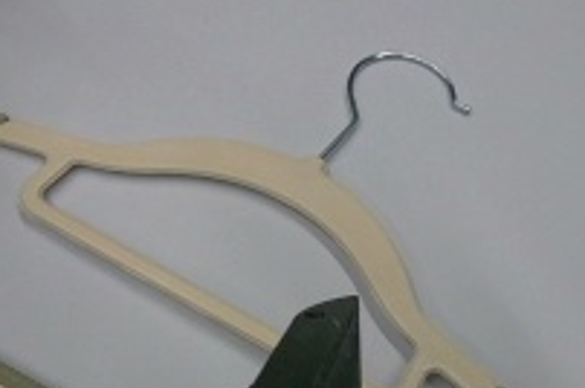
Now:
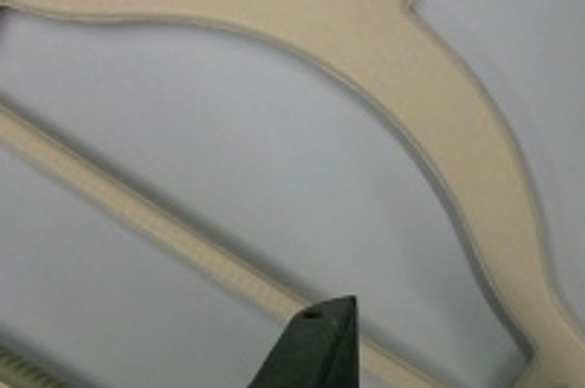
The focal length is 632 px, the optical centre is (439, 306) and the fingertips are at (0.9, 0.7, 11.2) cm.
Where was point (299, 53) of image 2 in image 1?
[262, 190]
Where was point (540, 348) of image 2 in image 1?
[418, 344]
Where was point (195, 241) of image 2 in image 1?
[183, 290]
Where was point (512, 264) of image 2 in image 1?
[394, 295]
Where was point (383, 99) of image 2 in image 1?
[312, 211]
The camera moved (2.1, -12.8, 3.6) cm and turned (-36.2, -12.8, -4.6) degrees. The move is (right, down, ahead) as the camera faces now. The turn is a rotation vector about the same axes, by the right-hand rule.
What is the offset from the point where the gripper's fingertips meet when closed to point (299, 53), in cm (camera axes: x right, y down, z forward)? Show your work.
Same point in image 1: (262, 190)
Lens distortion: small
Without the rotation = (262, 190) rotated by (36.2, 12.8, 4.6) degrees = (404, -359)
Parallax in y = -359 − 53 = -412 px
Pixels from centre = -359 − 306 = -665 px
Depth = (focal length × move down − pixels from centre × move ahead) ÷ parallax = (632 × (-12.8) − (-665) × 3.6) ÷ (-412) = (-8089.6 − (-2394)) ÷ (-412) = -5695.6 ÷ (-412) = 13.8 cm
Right of the camera = (x − centre x) × depth ÷ focal length = (299 − 439) × 13.8 ÷ 632 = -3.1 cm
Down from the camera = (y − centre y) × depth ÷ focal length = (53 − 306) × 13.8 ÷ 632 = -5.5 cm
Offset = (right, down, depth) − fingertips = (-3.1, -5.5, 13.8) − (0.9, 0.7, 11.2) = (-4.0, -6.2, 2.6) cm
Between the fingers? no
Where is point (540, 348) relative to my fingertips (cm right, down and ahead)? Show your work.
Same point in image 1: (418, 344)
Lens distortion: small
Without the rotation = (418, 344) rotated by (36.2, 12.8, 4.6) degrees = (591, -102)
Parallax in y = -102 − 348 = -450 px
Pixels from centre = -102 − 306 = -408 px
Depth = (focal length × move down − pixels from centre × move ahead) ÷ parallax = (632 × (-12.8) − (-408) × 3.6) ÷ (-450) = (-8089.6 − (-1468.8)) ÷ (-450) = -6620.8 ÷ (-450) = 14.7 cm
Right of the camera = (x − centre x) × depth ÷ focal length = (540 − 439) × 14.7 ÷ 632 = 2.3 cm
Down from the camera = (y − centre y) × depth ÷ focal length = (348 − 306) × 14.7 ÷ 632 = 1.0 cm
Offset = (right, down, depth) − fingertips = (2.3, 1.0, 14.7) − (0.9, 0.7, 11.2) = (1.4, 0.3, 3.5) cm
Between the fingers? no
